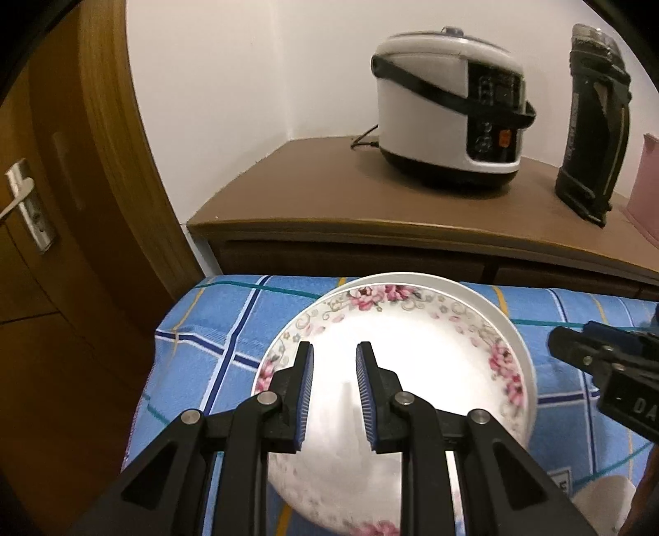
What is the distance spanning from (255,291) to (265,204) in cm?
11.4

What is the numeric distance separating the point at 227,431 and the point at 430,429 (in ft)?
0.203

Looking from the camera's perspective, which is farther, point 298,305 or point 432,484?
point 298,305

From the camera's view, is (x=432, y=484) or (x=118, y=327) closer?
(x=432, y=484)

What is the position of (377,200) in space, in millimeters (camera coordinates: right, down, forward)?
(51, -93, 267)

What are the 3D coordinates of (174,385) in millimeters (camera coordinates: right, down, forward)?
(-132, 85, 171)

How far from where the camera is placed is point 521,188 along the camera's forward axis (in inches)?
11.46

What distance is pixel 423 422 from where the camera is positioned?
0.065 m

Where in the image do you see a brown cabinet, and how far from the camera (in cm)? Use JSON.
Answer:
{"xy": [371, 219], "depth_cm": 24.0}

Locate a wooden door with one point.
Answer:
[75,268]

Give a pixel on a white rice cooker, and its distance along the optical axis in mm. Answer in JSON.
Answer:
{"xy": [449, 111], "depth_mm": 195}

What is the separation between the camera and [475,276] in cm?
25.4

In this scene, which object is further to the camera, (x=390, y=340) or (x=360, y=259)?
(x=360, y=259)

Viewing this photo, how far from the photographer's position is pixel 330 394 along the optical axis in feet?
0.520

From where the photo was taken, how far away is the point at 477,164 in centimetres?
22.6

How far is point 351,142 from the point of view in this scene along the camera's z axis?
0.471m

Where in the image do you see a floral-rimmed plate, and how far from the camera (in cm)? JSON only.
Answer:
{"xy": [420, 371], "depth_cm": 15.7}

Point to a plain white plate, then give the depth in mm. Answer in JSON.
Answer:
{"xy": [474, 297], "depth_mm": 204}

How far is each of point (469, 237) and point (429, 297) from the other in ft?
0.303

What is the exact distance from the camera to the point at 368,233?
247 mm

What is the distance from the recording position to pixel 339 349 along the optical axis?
0.180 m

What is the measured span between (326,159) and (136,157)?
298 millimetres

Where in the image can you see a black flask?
(593, 136)
